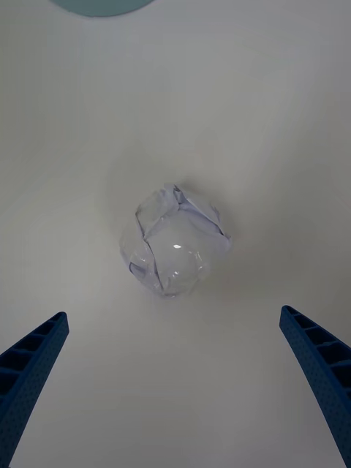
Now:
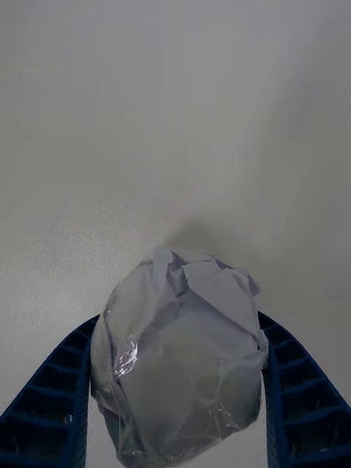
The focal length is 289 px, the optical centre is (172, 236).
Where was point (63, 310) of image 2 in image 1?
[101, 235]
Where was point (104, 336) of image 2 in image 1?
[137, 224]
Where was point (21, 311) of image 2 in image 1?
[73, 235]
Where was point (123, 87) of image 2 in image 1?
[146, 98]
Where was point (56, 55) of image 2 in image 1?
[106, 78]
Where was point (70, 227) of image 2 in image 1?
[109, 182]
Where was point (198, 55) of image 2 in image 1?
[192, 82]
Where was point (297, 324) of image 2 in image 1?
[250, 247]
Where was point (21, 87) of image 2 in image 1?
[83, 95]
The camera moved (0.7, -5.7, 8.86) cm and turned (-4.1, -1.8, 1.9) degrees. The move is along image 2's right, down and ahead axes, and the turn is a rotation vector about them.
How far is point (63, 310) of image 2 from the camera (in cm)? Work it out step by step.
In image 1: (101, 235)
Lens distortion: small
With the camera's turn undone = (101, 235) rotated by (4.1, 1.8, -1.9) degrees = (110, 217)
Parallax in y = 217 - 310 = -93 px
Pixels from centre = 217 - 236 = -19 px
Depth = (focal length * move down - pixels from centre * move ahead) / parallax = (289 * (-5.7) - (-19) * 8.86) / (-93) = (-1647.3 - (-168.34)) / (-93) = -1478.96 / (-93) = 15.9 cm
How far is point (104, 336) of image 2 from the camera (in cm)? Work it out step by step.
In image 1: (137, 224)
Lens distortion: small
With the camera's turn undone = (137, 224) rotated by (4.1, 1.8, -1.9) degrees = (145, 204)
Parallax in y = 204 - 336 = -132 px
Pixels from centre = 204 - 236 = -32 px
Depth = (focal length * move down - pixels from centre * move ahead) / parallax = (289 * (-5.7) - (-32) * 8.86) / (-132) = (-1647.3 - (-283.52)) / (-132) = -1363.78 / (-132) = 10.3 cm
